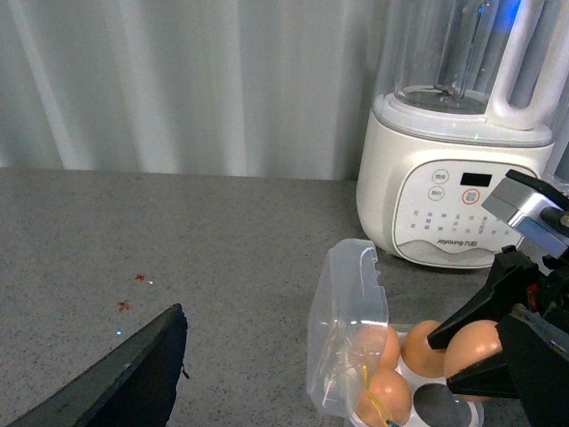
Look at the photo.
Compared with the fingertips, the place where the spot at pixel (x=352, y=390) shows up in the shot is lower.
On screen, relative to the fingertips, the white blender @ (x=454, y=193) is higher.
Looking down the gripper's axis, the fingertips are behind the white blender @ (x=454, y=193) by 12.0 inches.
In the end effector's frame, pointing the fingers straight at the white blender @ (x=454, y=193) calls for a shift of 5.8 inches right and 3.8 inches down.
